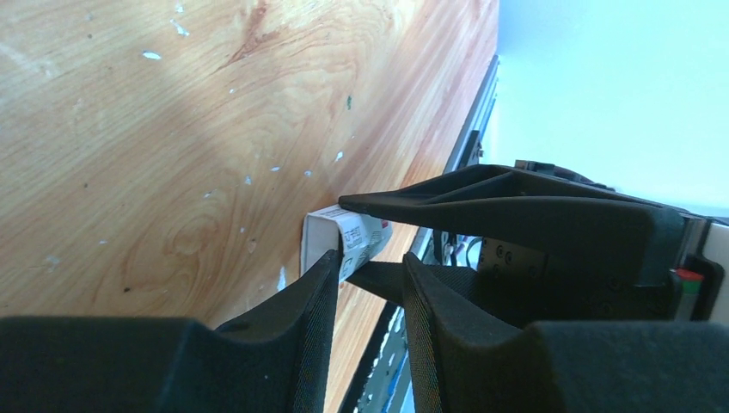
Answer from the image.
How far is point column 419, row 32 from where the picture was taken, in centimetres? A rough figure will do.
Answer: 25 cm, roughly.
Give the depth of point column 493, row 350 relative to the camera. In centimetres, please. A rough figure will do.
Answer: Close to 4 cm.
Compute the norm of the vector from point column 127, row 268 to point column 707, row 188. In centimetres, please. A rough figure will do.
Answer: About 84 cm.
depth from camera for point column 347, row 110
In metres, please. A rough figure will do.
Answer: 0.17 m, roughly.
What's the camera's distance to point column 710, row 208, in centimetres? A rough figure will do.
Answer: The depth is 65 cm.
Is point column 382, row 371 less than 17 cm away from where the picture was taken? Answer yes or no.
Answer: No.
